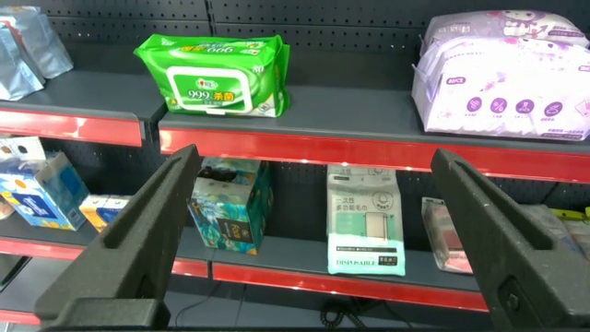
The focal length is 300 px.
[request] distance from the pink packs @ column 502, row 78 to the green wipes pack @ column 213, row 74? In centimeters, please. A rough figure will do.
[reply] Roughly 36 centimeters.
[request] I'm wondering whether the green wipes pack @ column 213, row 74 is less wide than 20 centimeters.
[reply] Yes.
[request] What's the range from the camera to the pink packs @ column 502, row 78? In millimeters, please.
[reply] Roughly 365 millimeters.
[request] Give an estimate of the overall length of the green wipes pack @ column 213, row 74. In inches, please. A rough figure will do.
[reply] Roughly 7 inches.
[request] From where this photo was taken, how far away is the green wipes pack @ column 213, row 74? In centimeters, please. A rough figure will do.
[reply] Roughly 40 centimeters.
